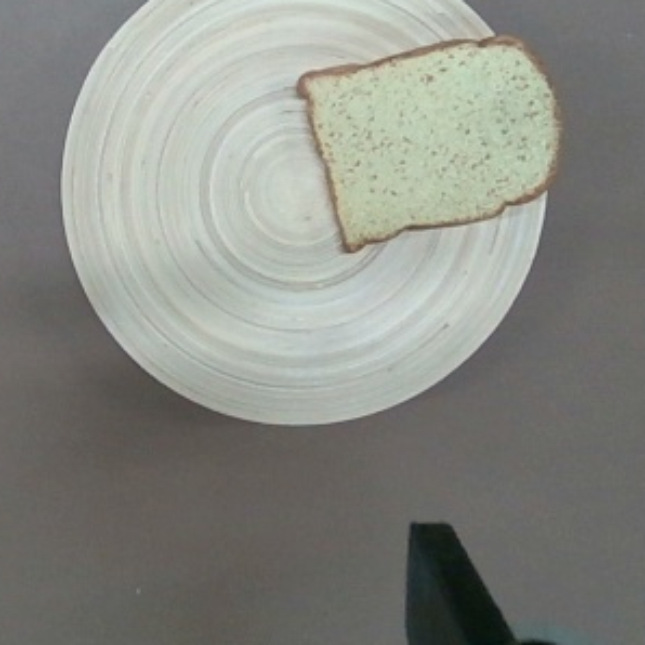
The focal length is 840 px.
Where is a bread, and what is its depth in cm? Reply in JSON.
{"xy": [438, 135], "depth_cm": 49.9}
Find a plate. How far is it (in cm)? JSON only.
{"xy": [217, 271], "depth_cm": 54.6}
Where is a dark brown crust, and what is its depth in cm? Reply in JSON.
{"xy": [496, 40], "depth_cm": 47.7}
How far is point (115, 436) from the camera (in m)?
0.58
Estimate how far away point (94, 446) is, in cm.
57.9
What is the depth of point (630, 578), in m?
0.60
